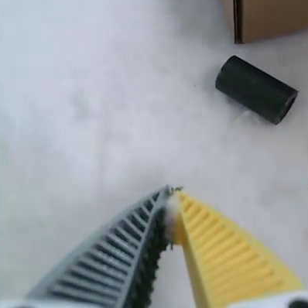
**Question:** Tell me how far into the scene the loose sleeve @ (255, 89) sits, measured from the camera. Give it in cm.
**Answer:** 16.3 centimeters

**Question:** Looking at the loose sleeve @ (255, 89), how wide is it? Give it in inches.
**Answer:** 0.7 inches

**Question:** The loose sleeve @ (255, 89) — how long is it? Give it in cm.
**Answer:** 3.8 centimeters

